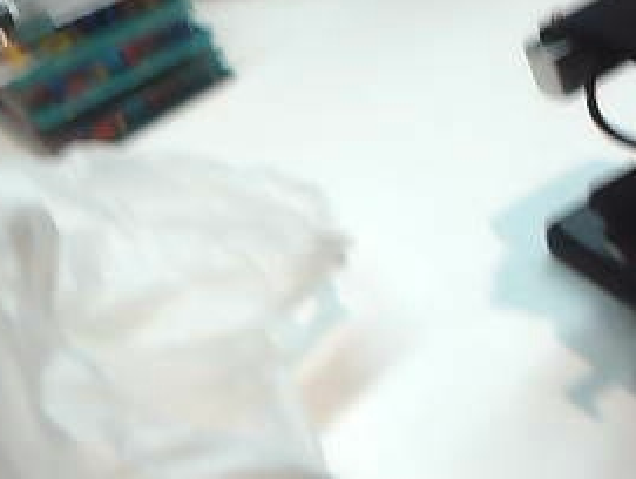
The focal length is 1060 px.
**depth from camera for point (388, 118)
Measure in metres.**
Point (388, 118) sits about 0.61 m away.

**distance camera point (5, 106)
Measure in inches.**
Depth: 26 in.

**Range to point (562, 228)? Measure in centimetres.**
Somewhere near 50 cm.

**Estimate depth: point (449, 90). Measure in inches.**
About 25 in from the camera.

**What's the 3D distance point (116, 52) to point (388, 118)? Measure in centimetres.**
Somewhere around 17 cm.

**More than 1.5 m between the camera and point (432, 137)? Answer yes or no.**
no

